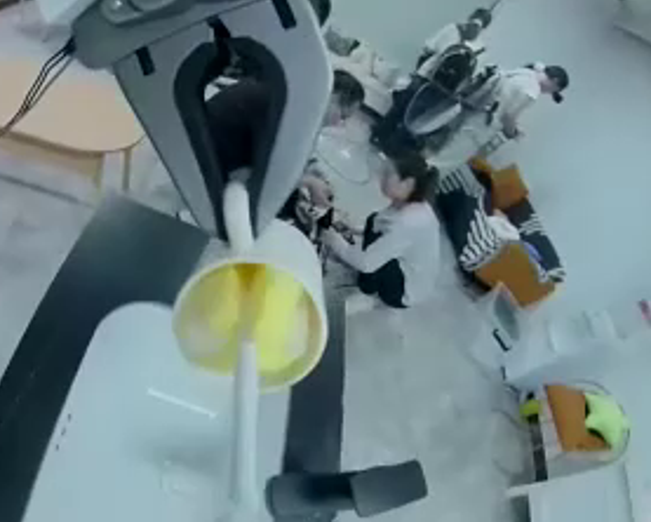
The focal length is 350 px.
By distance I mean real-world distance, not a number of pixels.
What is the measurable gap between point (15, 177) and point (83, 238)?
1.45m

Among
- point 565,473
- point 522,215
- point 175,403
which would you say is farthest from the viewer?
point 522,215

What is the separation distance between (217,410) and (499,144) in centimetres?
476.2

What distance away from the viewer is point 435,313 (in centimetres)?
247.1

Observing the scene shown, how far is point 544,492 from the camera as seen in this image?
1.67m

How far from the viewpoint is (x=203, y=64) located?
0.490 feet

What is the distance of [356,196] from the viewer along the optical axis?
9.514 ft

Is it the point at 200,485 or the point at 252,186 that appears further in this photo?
the point at 200,485

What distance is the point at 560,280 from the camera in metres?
2.89

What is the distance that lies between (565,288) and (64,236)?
3.48 metres

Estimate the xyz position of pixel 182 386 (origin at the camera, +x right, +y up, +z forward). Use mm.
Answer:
(-199, -170, 443)

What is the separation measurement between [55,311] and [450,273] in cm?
291.9

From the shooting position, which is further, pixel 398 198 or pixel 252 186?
pixel 398 198

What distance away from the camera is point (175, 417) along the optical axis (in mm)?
411

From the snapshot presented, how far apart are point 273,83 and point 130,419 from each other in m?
0.42

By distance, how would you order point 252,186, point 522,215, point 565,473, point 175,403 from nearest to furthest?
point 252,186 < point 175,403 < point 565,473 < point 522,215

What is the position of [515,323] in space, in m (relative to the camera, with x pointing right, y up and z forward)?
(1.540, -0.423, 2.777)

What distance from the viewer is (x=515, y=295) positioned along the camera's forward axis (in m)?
3.01

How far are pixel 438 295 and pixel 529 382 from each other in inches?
37.65

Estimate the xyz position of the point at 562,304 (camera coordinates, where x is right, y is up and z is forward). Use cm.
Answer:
(196.2, -24.8, 279.4)

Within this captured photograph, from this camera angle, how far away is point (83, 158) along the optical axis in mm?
1062

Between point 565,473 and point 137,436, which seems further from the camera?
point 565,473

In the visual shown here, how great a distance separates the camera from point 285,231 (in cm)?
20.6
